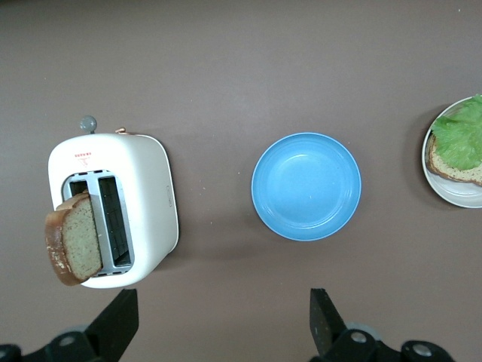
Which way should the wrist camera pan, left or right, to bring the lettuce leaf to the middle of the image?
right
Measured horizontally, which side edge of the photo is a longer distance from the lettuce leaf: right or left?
left
